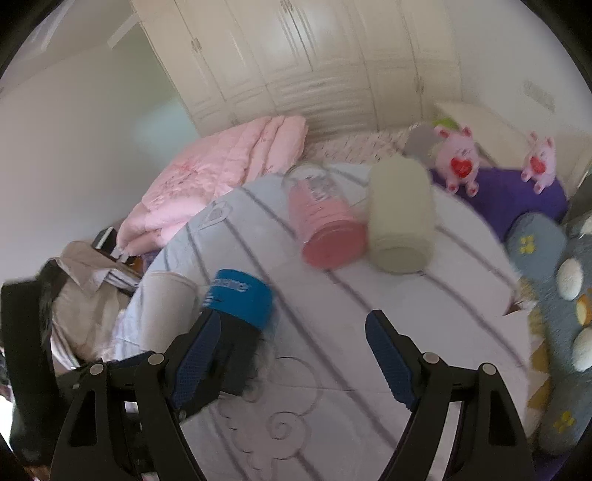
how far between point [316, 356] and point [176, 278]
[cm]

roughly 17.1 cm

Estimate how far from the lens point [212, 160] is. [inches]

roughly 40.6 in

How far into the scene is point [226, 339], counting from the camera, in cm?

roughly 17.0 cm

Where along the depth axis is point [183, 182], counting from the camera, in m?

roughly 0.979 m

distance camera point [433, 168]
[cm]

roughly 47.5 cm

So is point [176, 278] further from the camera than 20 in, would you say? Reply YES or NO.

NO

